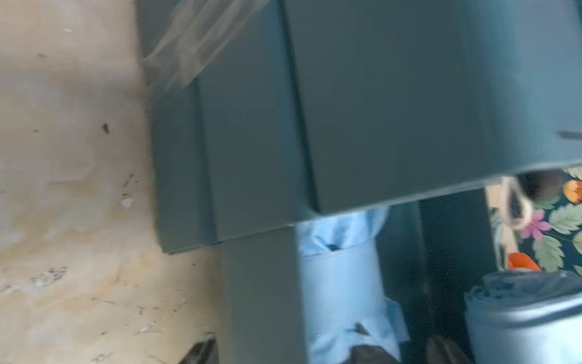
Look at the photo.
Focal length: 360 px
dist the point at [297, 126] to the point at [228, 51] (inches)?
2.3 inches

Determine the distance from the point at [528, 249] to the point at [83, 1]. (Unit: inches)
31.0 inches

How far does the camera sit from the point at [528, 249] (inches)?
26.6 inches

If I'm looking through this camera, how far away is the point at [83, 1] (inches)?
9.8 inches

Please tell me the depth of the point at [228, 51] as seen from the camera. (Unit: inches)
6.7 inches

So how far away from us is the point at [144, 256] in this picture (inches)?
9.5 inches

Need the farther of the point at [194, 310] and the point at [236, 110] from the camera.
the point at [194, 310]

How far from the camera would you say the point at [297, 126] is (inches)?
5.4 inches

